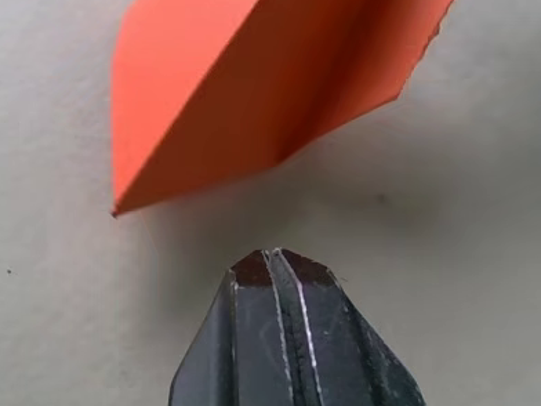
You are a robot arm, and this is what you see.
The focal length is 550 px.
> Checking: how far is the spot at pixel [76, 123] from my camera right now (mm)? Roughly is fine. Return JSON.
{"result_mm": 157}
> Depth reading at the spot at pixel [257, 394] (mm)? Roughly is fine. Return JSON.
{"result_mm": 61}
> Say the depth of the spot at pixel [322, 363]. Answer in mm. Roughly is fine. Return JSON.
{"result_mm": 64}
